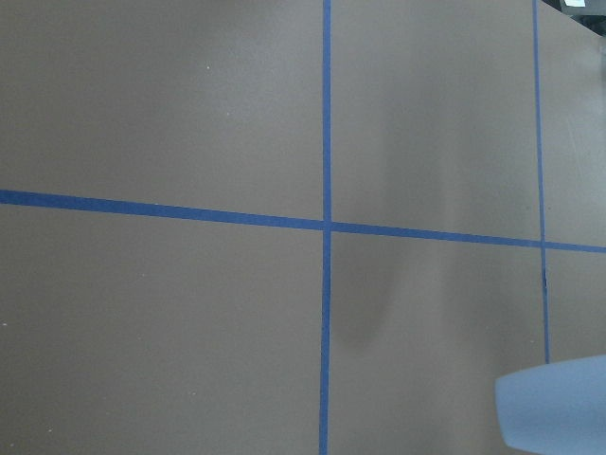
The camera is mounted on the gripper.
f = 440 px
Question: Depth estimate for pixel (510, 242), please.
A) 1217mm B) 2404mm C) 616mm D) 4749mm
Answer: C)

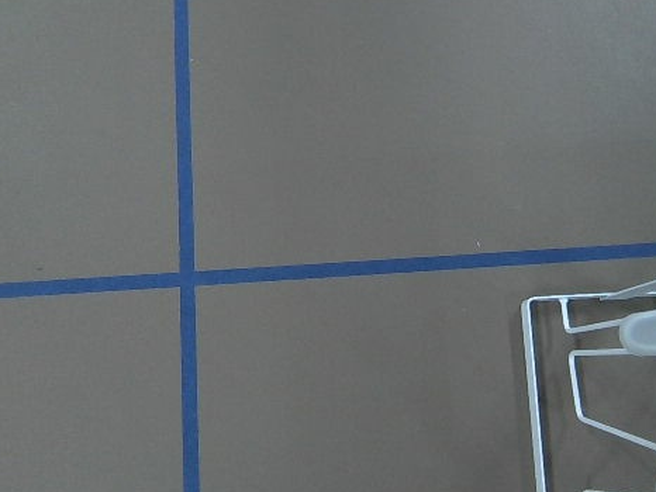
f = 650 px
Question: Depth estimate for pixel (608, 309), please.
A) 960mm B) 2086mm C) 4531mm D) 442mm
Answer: D)

